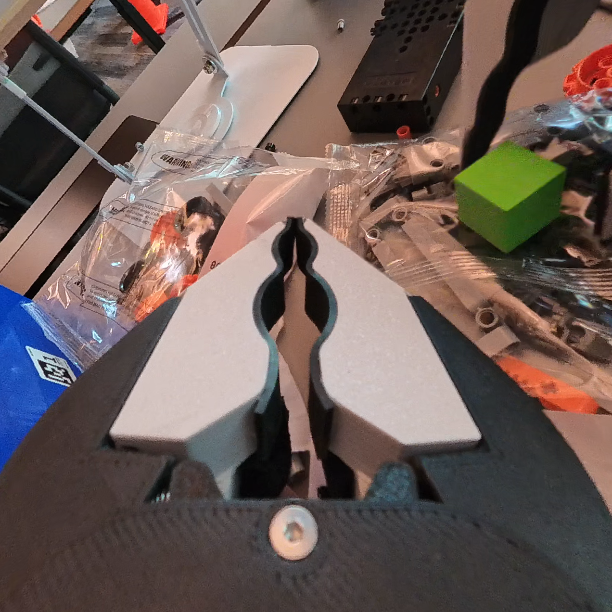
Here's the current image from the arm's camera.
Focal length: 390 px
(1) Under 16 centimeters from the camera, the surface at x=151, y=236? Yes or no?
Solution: no
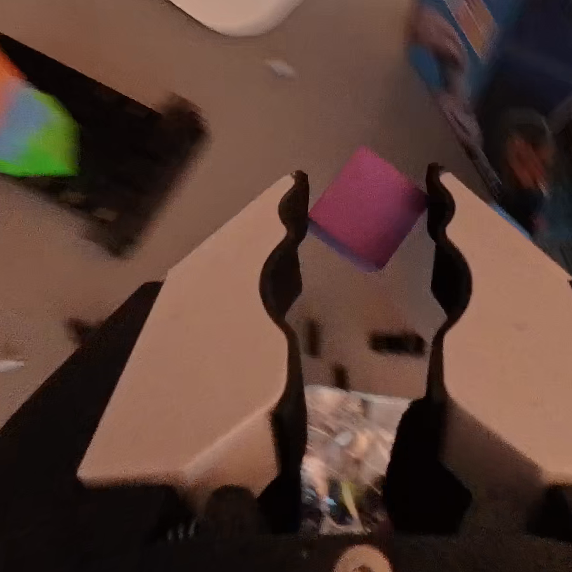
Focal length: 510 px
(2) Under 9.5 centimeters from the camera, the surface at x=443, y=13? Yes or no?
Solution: no
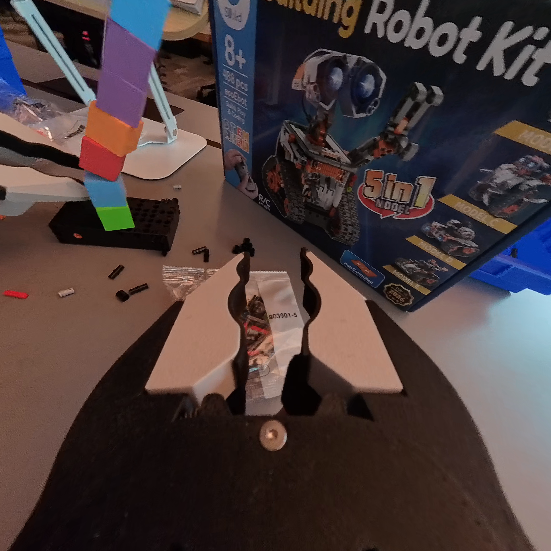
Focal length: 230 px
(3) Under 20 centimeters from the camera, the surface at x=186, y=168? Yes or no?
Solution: no
